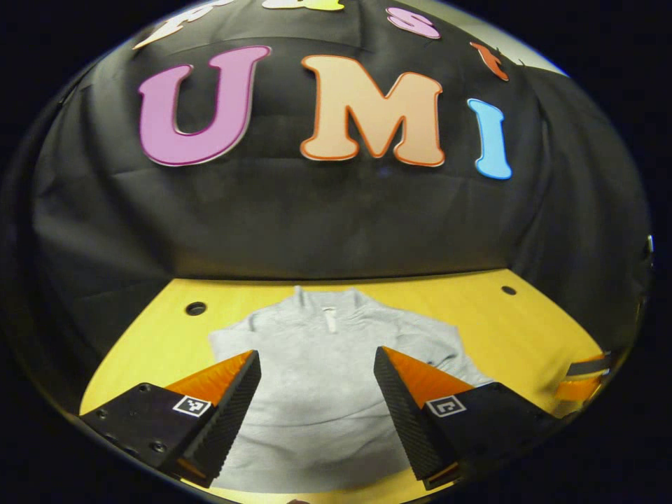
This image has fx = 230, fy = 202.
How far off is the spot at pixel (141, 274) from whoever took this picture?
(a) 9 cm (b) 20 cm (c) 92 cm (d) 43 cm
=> d
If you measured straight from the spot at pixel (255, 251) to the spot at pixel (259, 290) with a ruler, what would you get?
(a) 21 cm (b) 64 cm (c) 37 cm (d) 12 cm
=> d
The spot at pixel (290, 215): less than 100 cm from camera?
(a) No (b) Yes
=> b
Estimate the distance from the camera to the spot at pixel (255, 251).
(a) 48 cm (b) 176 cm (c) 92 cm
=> a
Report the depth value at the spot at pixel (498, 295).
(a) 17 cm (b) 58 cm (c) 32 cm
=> b
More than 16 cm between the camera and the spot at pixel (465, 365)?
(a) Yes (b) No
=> a
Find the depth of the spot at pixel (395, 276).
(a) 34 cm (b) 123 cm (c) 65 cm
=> c
